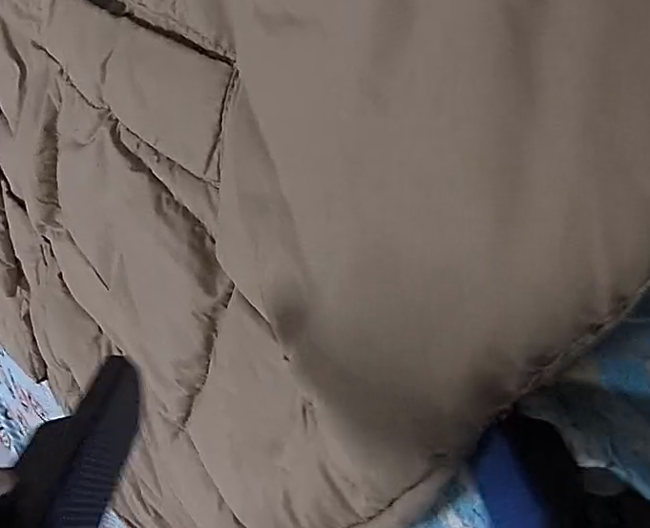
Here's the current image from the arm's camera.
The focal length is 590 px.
Let me check the distance from the point at x=10, y=365 to the point at x=260, y=0. (Unit: inches) Answer in JSON. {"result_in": 33.1}
What's the range from the camera to the point at x=118, y=448? (Unit: inches) Answer in JSON. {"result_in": 4.1}
Quick one: the point at x=10, y=365 or the point at x=401, y=419, which is farther out from the camera? Answer in JSON. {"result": "point at x=10, y=365"}
Give the depth of the point at x=260, y=0 relative to the camera. (Unit: inches) Answer in JSON. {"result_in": 4.4}
Depth reading at the point at x=31, y=210? (Unit: inches) Answer in JSON. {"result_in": 11.1}
Check whether the distance from the camera to the point at x=77, y=47 exceeds 20 inches. Answer in JSON. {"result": false}
What distance separates the point at x=419, y=59 from the camera? (Unit: inches) Answer in JSON. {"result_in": 3.1}
